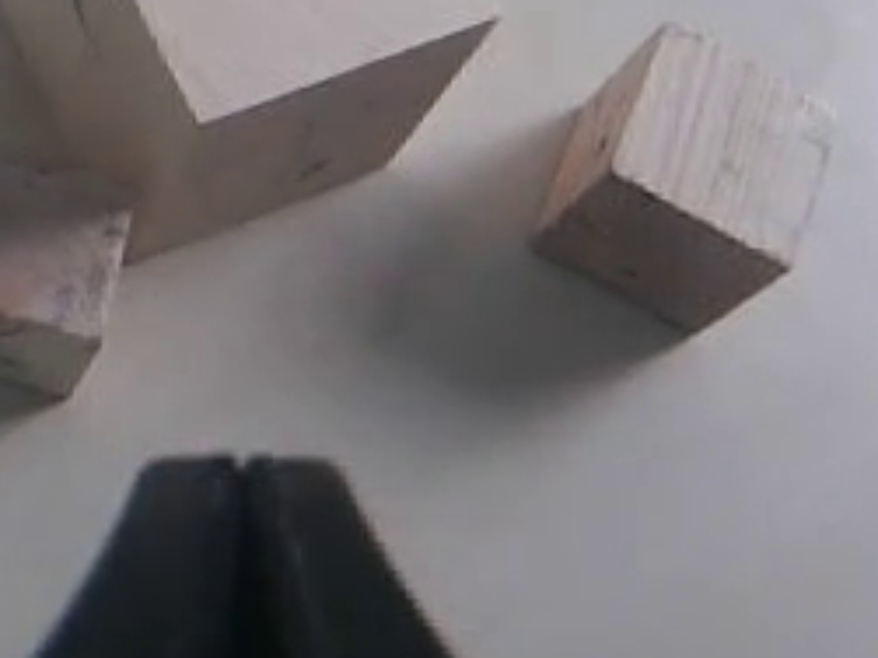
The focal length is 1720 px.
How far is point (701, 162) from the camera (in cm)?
41.1
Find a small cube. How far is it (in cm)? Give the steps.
Location: (690, 169)
Endpoints: (627, 296), (752, 65)
Size in pixels = √((752 − 627)² + (296 − 65)²) = 263 px
Actual size ≈ 6.6 cm
Distance from the camera = focal length × actual size / size in pixels = 1720 × 6.6 / 263 = 43.2 cm
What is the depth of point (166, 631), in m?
0.091
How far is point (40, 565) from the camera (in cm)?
38.1
